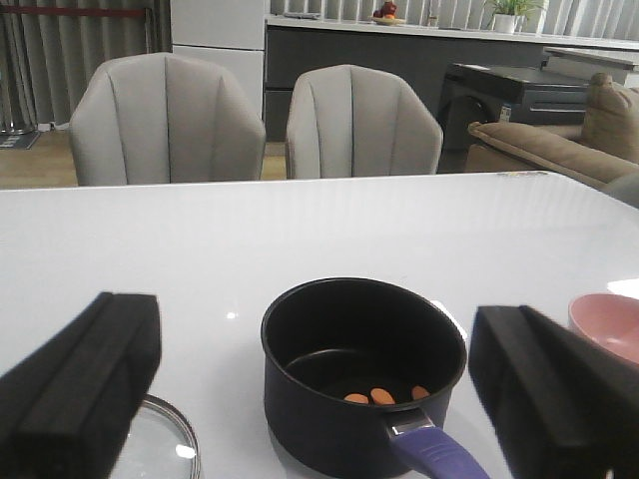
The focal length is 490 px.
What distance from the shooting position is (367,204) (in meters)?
0.891

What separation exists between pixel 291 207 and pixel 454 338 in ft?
1.626

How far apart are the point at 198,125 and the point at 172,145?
0.093 m

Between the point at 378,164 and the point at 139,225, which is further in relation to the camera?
the point at 378,164

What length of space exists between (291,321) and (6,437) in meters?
0.405

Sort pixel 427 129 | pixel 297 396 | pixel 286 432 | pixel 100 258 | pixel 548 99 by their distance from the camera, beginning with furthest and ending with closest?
pixel 548 99, pixel 427 129, pixel 100 258, pixel 286 432, pixel 297 396

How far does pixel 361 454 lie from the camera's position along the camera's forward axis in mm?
355

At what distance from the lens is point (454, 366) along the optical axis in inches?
15.09

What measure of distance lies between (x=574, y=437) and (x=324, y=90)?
1399mm

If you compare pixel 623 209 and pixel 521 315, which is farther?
pixel 623 209

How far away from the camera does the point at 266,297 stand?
0.593m

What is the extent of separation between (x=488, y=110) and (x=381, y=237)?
1.604 meters

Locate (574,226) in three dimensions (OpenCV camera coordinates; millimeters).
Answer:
(450, 15, 872)

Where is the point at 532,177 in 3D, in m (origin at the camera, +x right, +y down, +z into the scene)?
(0.479, -0.091, 1.110)

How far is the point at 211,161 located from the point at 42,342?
35.90 inches

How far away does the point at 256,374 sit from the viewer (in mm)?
471

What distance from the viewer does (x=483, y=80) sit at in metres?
2.224

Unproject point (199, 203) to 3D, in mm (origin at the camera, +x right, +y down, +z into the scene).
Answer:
(-208, -25, 840)

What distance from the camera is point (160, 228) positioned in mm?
744

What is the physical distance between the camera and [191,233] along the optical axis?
2.423 feet

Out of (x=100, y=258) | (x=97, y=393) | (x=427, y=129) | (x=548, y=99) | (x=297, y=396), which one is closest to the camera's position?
(x=97, y=393)

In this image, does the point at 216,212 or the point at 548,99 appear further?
the point at 548,99

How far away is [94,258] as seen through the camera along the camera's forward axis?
2.131ft
